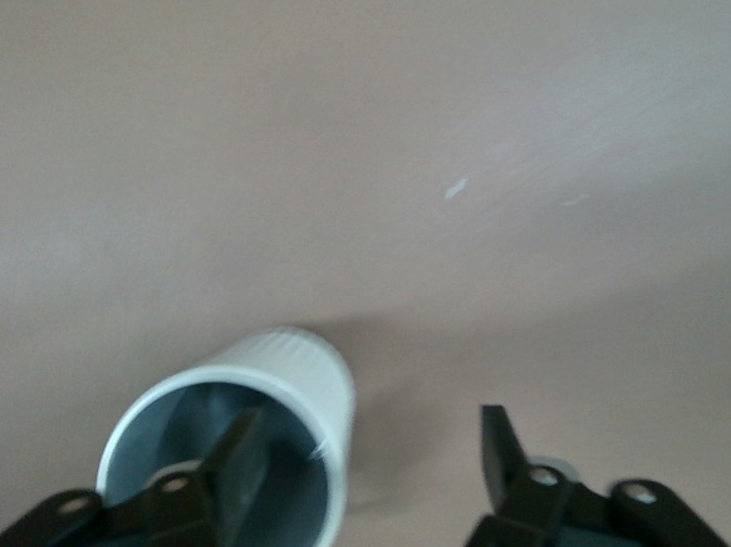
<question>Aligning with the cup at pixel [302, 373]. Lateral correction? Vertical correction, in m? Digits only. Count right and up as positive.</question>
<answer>(-0.031, 0.004)</answer>
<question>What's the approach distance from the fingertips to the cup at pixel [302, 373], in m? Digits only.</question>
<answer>0.036</answer>
